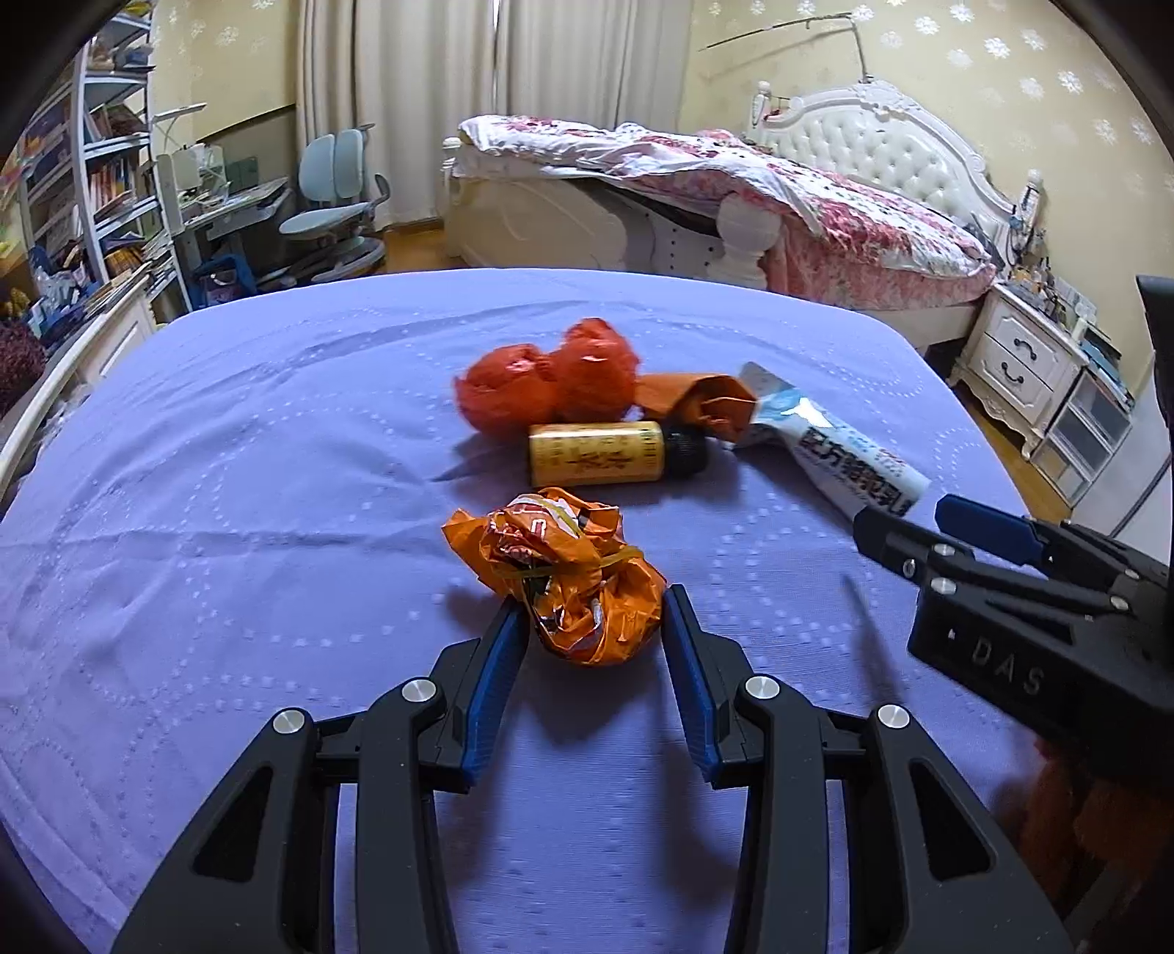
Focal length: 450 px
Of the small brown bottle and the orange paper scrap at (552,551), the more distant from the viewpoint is the small brown bottle.
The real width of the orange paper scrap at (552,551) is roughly 48 mm.
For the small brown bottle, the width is 22 mm.
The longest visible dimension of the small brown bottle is 69 mm.
